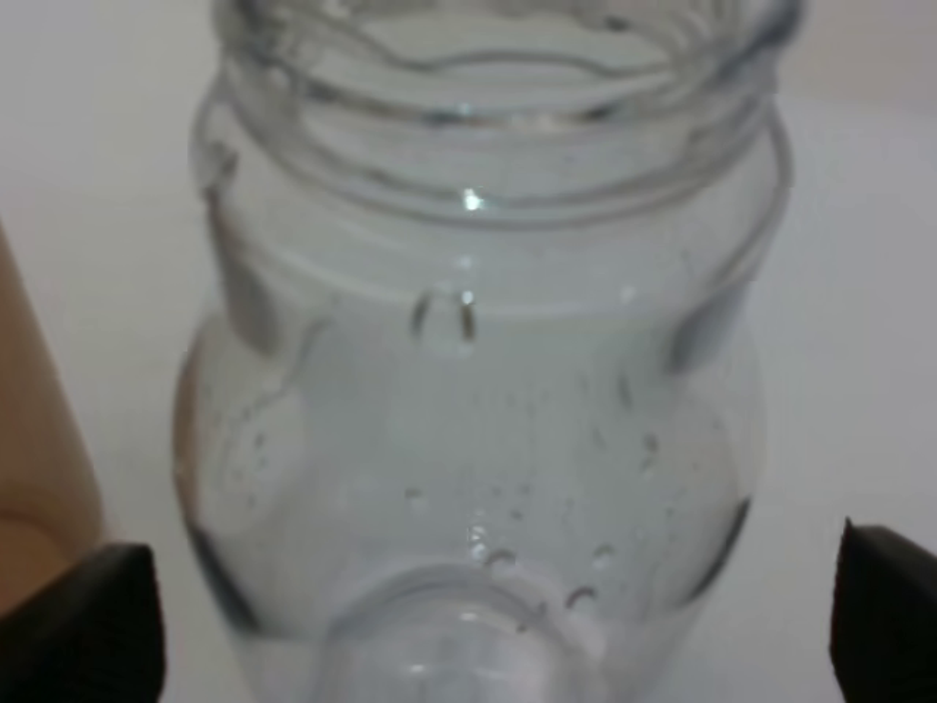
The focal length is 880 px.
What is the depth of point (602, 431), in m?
0.228
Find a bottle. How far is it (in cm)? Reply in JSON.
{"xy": [483, 368], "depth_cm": 24.1}
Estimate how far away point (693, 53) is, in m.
0.362
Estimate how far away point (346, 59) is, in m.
0.351
